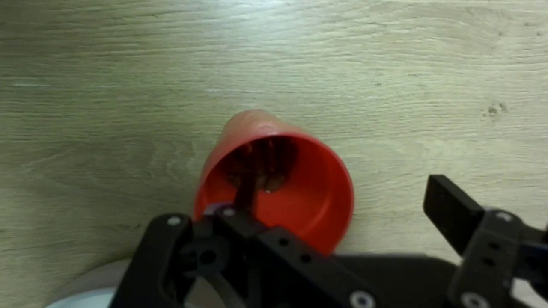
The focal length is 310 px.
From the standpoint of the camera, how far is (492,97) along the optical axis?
270 millimetres

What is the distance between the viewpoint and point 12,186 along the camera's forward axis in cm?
22.6

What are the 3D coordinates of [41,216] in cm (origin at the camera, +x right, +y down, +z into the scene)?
(-17.6, 4.6, 23.6)

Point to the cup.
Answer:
(319,184)

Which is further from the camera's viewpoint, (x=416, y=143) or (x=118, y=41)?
(x=416, y=143)

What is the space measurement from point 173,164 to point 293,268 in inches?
7.14

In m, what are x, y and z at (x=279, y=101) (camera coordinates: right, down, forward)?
(0.003, -0.041, 0.240)

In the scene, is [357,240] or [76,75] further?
[357,240]

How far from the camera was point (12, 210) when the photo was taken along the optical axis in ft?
0.758

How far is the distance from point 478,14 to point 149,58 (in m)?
0.251

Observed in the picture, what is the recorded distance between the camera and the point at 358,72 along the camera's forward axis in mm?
244

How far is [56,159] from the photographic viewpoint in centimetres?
22.6

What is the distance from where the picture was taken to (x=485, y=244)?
3.62 inches

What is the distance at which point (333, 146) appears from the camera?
0.259 meters

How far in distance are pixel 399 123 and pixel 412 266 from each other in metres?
0.192

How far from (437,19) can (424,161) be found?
0.381 ft

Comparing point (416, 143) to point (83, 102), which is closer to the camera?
point (83, 102)

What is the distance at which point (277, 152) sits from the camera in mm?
232
